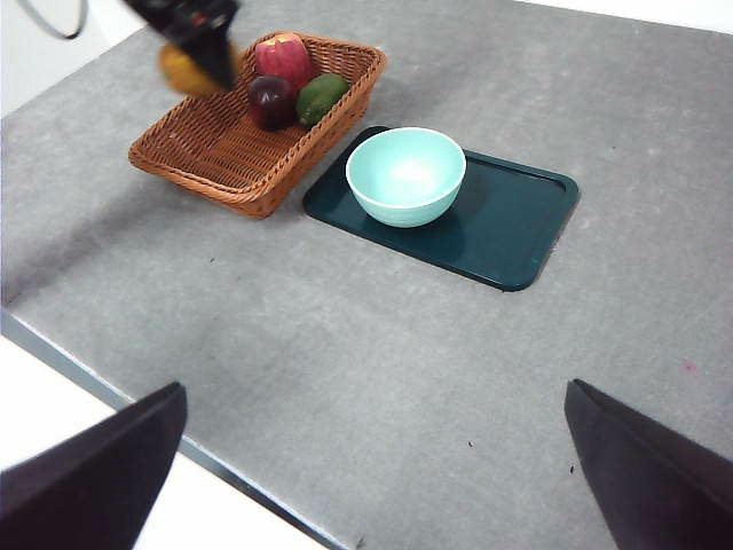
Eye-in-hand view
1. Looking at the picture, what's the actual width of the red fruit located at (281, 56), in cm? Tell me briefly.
Around 6.1 centimetres across.
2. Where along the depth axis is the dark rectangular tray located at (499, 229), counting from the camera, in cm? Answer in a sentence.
The depth is 52.6 centimetres.
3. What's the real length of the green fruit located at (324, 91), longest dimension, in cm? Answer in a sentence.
My estimate is 7.1 centimetres.
